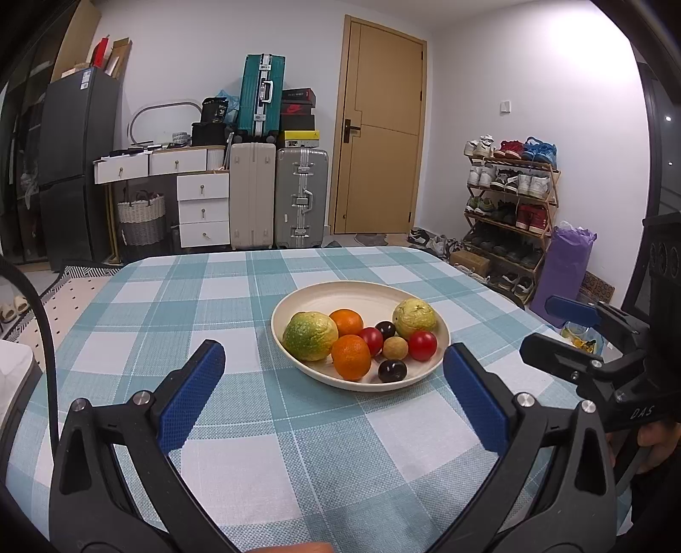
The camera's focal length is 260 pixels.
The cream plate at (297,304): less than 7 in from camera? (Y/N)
N
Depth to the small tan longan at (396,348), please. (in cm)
~24.5 cm
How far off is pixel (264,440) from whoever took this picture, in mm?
~162 mm
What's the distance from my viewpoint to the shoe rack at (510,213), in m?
~1.602 m
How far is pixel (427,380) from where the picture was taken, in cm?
~23.2 cm
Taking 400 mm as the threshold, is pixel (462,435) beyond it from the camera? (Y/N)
N
